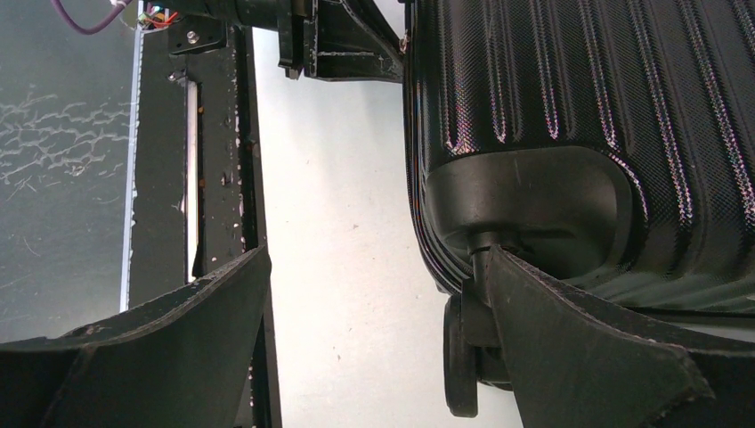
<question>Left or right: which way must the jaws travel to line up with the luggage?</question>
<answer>Right.</answer>
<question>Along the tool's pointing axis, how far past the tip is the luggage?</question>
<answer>4.0 cm.</answer>
